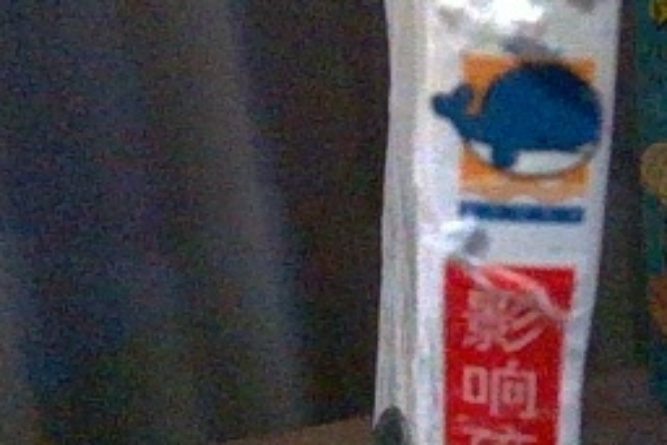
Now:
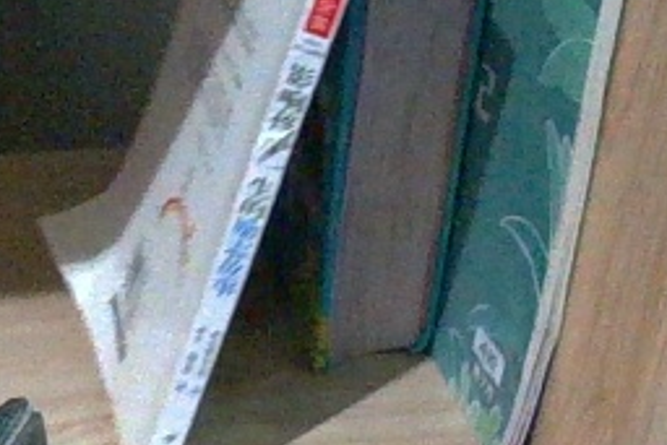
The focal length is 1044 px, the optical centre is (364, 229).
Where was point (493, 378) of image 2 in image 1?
out of view
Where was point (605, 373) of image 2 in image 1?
out of view
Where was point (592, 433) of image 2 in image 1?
out of view
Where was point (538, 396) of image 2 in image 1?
out of view
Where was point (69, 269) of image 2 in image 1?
out of view
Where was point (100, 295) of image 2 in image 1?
out of view
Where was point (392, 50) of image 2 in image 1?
out of view
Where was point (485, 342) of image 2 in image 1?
out of view
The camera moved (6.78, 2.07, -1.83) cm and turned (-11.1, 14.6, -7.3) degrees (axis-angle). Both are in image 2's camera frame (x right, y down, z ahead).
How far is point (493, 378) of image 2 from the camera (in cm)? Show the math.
In image 1: out of view, so can't triangulate
Estimated depth: about 32.0 cm
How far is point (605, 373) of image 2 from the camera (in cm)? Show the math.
In image 1: out of view, so can't triangulate
Estimated depth: about 27.5 cm
